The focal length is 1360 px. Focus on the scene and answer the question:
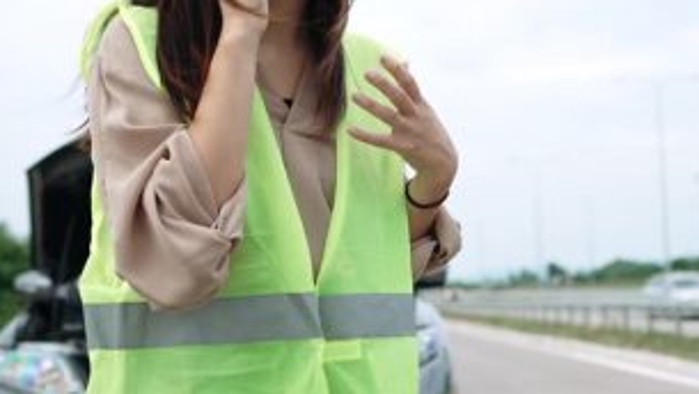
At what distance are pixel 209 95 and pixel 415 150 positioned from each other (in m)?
0.35

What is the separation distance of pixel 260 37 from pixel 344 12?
0.28m

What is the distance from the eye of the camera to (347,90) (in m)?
1.90

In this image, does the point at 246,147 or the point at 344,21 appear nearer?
the point at 246,147

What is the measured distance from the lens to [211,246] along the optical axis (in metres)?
1.53

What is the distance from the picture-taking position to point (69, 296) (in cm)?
674

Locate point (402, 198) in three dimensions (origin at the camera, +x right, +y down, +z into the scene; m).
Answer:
(0.08, 0.00, 1.94)

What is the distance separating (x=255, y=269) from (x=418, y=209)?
16.1 inches

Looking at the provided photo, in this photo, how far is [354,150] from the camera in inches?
73.5

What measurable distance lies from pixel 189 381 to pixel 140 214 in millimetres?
212

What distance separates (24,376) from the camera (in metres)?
5.98

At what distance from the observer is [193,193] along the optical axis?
156 cm

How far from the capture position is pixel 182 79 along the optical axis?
171 centimetres

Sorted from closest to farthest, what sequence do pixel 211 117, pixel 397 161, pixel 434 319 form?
pixel 211 117, pixel 397 161, pixel 434 319

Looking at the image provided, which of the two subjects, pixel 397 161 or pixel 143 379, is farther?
pixel 397 161

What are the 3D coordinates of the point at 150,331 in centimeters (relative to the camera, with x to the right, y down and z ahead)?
(-23, 16, 164)

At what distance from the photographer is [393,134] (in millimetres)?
1840

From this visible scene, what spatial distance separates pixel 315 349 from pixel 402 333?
8.0 inches

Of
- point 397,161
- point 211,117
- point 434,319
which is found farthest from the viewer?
point 434,319

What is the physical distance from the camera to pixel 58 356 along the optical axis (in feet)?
19.9

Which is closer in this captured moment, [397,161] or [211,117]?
[211,117]

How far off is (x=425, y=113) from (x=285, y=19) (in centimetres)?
25

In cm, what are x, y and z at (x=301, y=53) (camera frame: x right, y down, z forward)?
(-7, -20, 193)
